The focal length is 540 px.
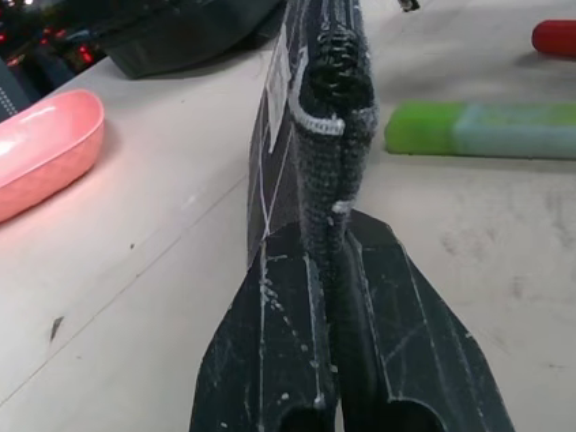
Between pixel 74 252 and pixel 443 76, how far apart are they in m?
0.22

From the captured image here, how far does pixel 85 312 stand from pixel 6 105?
660mm

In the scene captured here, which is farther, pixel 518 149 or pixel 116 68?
pixel 116 68

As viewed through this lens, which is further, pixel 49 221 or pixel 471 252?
pixel 49 221

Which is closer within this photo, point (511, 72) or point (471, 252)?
point (471, 252)

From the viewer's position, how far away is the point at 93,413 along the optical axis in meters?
0.19

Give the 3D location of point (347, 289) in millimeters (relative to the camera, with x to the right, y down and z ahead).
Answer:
(8, 10, 72)

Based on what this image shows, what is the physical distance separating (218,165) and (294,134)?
24.4cm

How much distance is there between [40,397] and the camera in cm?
21.3

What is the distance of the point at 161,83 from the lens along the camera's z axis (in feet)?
1.61

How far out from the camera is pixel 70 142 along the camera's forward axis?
42.8 centimetres

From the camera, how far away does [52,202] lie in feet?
1.23

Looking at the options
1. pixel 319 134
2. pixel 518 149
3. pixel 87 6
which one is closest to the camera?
pixel 319 134

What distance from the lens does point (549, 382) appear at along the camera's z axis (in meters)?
0.14

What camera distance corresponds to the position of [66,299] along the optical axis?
10.35 inches

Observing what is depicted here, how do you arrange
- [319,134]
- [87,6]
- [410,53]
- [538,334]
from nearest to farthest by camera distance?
[319,134], [538,334], [410,53], [87,6]

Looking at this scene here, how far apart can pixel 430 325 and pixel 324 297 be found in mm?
16

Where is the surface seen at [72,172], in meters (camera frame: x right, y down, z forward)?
(-0.148, -0.030, 0.367)

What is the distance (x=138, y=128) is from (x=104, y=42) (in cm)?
14.8

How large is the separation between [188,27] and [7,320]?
0.27 metres

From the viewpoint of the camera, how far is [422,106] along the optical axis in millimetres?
243

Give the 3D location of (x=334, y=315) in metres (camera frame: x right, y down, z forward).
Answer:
(0.006, 0.013, 0.072)

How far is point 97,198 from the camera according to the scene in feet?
1.14
